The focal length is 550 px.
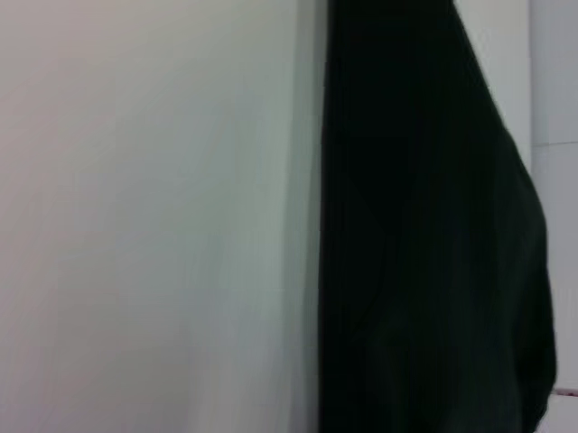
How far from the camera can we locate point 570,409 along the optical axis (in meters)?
0.724

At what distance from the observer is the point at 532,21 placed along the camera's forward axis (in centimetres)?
96.3

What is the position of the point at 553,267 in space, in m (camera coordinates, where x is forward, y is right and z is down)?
(0.799, 0.388, 0.068)

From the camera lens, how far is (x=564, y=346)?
0.755m

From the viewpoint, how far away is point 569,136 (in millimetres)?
858

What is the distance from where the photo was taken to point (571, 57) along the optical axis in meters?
0.904

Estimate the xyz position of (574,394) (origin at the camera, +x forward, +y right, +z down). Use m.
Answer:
(0.727, 0.382, 0.229)

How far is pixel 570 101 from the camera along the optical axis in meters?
0.878

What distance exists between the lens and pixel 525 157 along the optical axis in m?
0.809

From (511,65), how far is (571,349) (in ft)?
1.274

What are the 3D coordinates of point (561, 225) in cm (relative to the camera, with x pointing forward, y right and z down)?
(81.5, 40.8, 0.9)

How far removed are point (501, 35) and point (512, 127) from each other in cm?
11.7

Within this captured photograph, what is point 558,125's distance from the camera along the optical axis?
0.873 m

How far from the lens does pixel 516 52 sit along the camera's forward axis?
768mm
